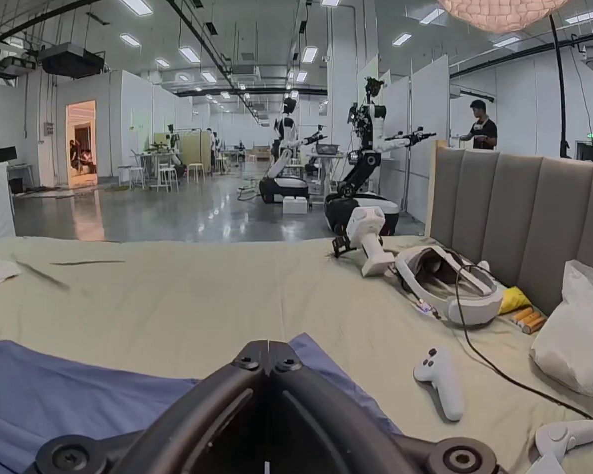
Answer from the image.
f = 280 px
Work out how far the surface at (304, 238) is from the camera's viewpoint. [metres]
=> 2.58 m
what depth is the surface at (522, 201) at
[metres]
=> 0.57 m
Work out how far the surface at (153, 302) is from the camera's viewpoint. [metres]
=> 0.56 m
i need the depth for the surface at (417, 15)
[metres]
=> 5.04 m
